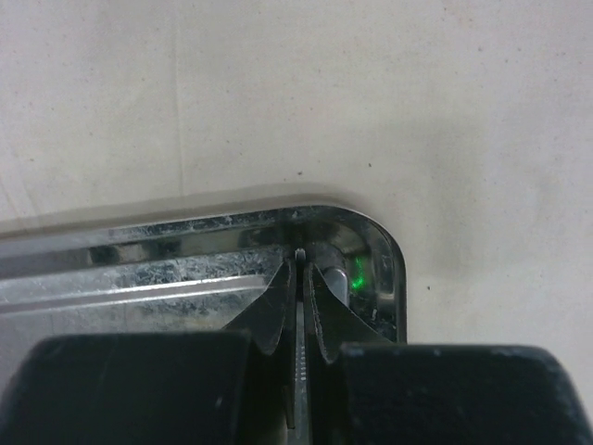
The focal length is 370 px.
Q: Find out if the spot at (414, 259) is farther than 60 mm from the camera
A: Yes
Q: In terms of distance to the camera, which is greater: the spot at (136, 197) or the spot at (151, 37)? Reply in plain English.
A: Looks like the spot at (136, 197).
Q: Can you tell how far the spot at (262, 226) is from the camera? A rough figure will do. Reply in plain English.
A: Roughly 145 mm.
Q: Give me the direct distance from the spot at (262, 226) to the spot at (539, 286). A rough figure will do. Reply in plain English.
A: Roughly 123 mm in a straight line.
